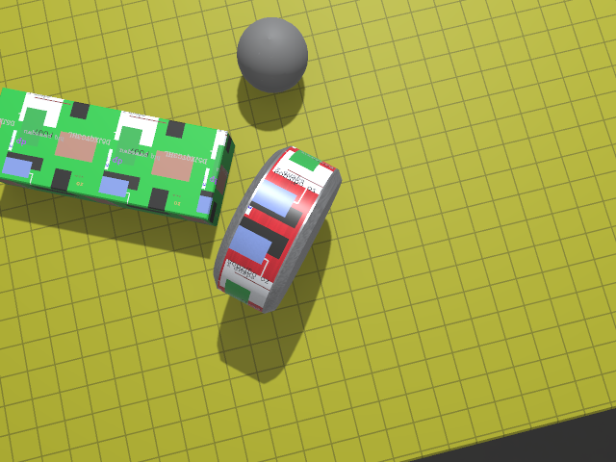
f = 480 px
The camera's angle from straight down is 7°.
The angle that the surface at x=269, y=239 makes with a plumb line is 76°.
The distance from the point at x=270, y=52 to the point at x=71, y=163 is 129 mm.
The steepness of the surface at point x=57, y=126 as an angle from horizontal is 0°.
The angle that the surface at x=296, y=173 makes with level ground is 35°.
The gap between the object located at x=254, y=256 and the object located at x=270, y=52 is 46 mm.
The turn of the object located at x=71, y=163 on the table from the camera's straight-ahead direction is 78°.
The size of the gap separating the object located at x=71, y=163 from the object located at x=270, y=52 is 34 mm.
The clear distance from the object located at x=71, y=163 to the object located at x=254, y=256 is 23 mm.
